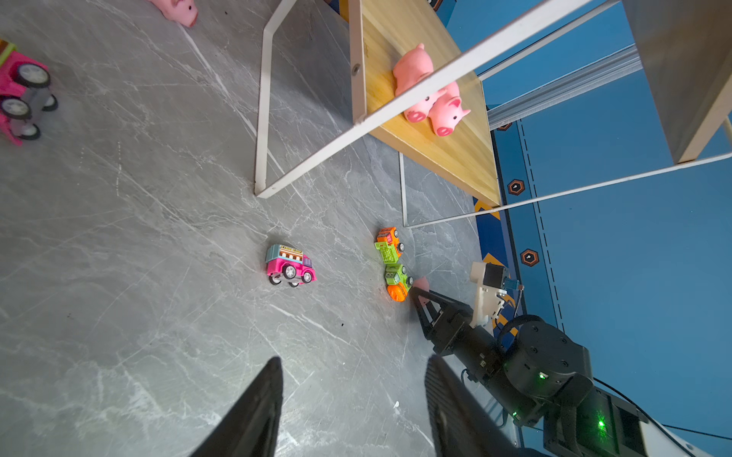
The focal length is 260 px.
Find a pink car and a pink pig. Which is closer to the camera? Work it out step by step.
Pink car: at (288, 264), depth ≈ 25.7 cm
Pink pig: at (446, 113), depth ≈ 22.1 cm
Depths: 22.1 < 25.7
Answer: pink pig
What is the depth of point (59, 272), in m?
0.167
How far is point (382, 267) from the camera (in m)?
0.408
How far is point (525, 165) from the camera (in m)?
0.757
